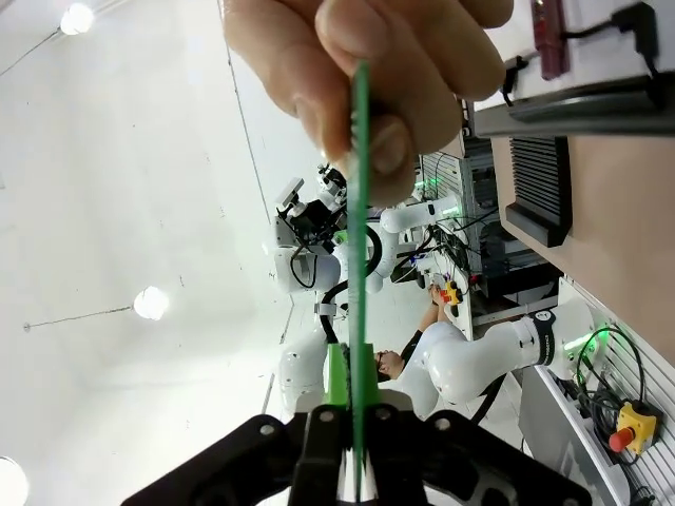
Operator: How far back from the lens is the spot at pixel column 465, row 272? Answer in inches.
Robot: ~72.9 inches.
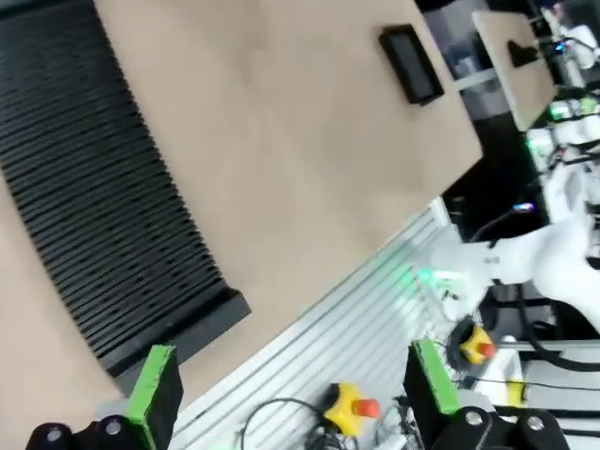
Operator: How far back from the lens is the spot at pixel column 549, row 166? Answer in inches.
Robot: ~71.9 inches.
